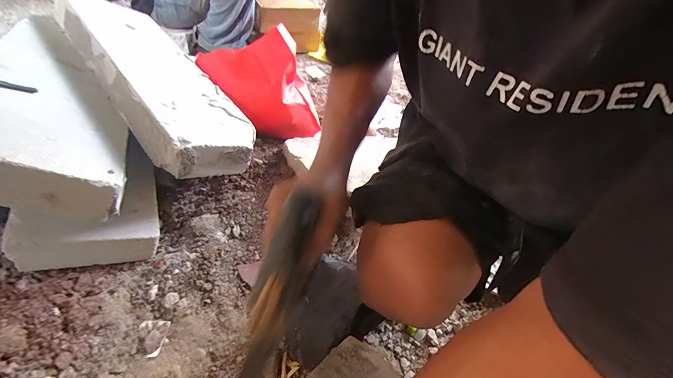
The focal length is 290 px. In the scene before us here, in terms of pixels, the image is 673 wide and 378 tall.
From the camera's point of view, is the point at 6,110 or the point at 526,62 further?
the point at 6,110

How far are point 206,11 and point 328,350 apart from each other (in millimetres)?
1189

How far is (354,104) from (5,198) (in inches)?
17.80

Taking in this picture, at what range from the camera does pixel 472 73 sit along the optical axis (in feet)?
0.701

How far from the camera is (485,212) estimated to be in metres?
0.344

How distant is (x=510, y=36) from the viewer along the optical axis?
7.47 inches

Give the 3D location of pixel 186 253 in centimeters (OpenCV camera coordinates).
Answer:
(-29.3, 12.6, 57.5)

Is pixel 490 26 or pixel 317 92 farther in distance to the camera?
pixel 317 92

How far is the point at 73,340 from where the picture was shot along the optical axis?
44.2 centimetres

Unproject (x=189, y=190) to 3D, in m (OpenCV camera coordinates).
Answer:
(-0.336, 0.003, 0.674)

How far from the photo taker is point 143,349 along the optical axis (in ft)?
1.537

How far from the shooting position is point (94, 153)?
436 millimetres

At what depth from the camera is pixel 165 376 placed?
0.442 meters

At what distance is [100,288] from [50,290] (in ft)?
0.204

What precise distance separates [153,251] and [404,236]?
19.77 inches

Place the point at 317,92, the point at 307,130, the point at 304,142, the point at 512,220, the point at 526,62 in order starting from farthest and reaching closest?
1. the point at 317,92
2. the point at 307,130
3. the point at 304,142
4. the point at 512,220
5. the point at 526,62

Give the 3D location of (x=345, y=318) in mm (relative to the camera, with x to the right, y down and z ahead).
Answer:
(13, 193, 438)

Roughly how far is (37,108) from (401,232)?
1.835 feet

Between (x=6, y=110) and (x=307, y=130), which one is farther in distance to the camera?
(x=307, y=130)

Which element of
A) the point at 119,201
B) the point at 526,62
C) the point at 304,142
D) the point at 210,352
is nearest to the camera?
the point at 526,62

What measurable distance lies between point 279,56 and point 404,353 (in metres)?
0.730

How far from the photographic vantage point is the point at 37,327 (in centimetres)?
42.6

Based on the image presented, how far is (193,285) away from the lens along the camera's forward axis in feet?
1.767
